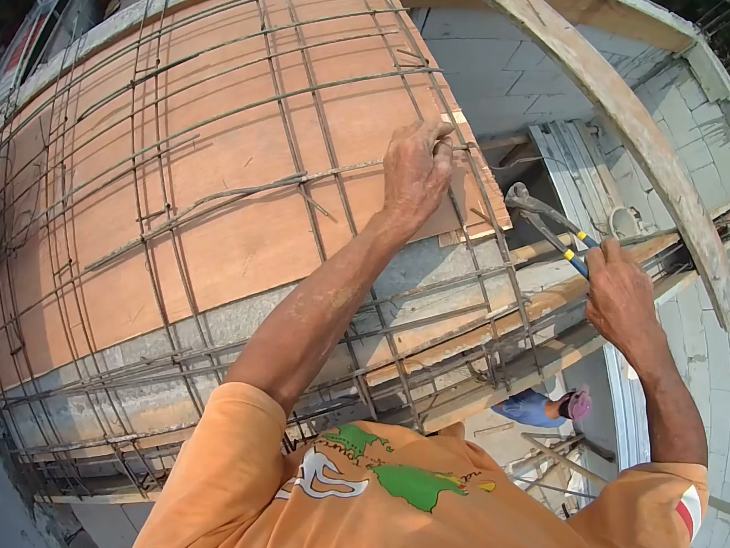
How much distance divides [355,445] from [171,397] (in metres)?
0.28

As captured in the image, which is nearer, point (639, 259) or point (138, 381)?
point (138, 381)

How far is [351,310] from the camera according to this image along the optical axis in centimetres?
31.9

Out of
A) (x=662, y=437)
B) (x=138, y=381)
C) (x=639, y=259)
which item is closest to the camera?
(x=662, y=437)

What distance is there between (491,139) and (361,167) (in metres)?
1.81

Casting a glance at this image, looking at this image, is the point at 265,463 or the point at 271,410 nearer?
the point at 265,463

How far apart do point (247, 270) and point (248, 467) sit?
258 millimetres

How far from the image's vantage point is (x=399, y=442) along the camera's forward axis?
362mm

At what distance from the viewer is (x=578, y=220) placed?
1623 mm

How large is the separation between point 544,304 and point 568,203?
5.106 ft

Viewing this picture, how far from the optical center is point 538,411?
1.85 meters

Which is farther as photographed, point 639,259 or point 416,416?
point 639,259

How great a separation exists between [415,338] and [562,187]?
173.7 centimetres

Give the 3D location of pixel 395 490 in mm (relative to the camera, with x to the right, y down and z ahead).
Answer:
(19, 171, 222)

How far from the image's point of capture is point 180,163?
420 millimetres

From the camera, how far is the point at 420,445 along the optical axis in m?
0.37

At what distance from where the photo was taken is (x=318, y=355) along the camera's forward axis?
0.31 metres

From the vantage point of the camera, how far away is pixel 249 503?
6.89 inches

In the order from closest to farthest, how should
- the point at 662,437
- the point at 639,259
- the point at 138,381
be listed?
the point at 662,437
the point at 138,381
the point at 639,259

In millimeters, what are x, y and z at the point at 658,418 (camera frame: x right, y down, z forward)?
(301, 153, 219)

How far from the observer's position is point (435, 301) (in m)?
0.42

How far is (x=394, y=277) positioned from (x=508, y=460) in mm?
4022

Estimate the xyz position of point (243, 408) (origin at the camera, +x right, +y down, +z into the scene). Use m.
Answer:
(-0.100, 0.106, 0.237)
